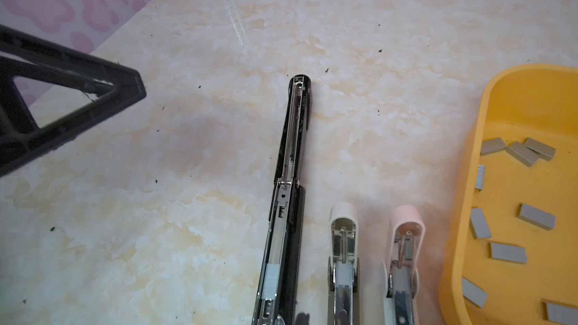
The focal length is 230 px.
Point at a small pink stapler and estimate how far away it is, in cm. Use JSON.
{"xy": [404, 273], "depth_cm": 18.9}
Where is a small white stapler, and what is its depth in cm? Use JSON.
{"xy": [342, 267], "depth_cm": 19.3}
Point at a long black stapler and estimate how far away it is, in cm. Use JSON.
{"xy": [284, 210], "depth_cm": 22.0}
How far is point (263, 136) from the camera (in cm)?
29.1
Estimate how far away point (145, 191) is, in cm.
27.8
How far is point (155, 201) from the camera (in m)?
0.271
